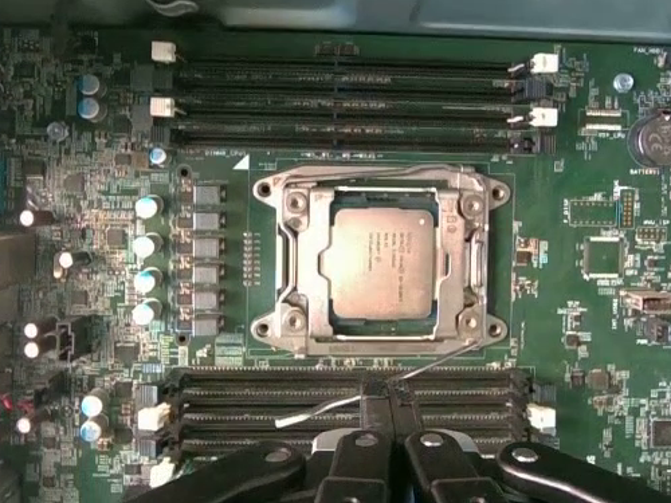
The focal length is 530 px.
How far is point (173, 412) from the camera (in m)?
0.198
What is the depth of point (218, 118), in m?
0.208
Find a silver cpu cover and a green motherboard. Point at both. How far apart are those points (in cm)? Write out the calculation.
Silver cpu cover: pixel (377, 262), depth ≈ 20.5 cm
Green motherboard: pixel (538, 177), depth ≈ 21.7 cm
Offset in the image plane ≈ 7.4 cm
Depth offset = 21.7 - 20.5 = 1.2 cm
Straight-line distance = √(offset in the image plane² + depth offset²) = √(7.4² + 1.2²) = 7.5 cm
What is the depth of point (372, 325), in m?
0.211
